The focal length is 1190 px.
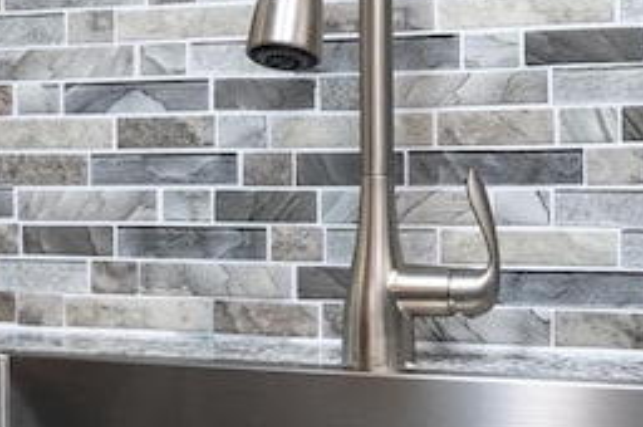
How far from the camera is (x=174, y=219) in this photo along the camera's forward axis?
1229 mm

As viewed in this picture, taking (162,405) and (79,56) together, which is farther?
(79,56)

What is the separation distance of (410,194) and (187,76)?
27 centimetres

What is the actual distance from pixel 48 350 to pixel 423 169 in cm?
40

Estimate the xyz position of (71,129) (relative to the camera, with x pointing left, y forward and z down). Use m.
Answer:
(0.27, 1.26, -0.09)

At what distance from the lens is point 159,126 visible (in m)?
1.23

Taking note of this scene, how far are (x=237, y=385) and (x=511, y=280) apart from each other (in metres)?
0.28

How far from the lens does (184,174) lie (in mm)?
1225

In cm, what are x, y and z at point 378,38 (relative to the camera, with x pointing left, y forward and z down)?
(-5, 103, -15)

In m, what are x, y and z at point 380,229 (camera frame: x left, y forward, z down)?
(-0.05, 1.04, 0.01)

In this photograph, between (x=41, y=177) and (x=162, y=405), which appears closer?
(x=162, y=405)

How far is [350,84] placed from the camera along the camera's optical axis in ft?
3.85

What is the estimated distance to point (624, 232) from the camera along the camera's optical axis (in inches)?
43.5

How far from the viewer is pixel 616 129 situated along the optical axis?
110 centimetres

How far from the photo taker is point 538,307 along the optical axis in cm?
112

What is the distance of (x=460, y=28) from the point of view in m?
1.14

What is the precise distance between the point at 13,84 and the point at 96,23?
4.6 inches

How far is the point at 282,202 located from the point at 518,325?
258 millimetres

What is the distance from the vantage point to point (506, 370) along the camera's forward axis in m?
1.03

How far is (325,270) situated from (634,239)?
0.96 ft
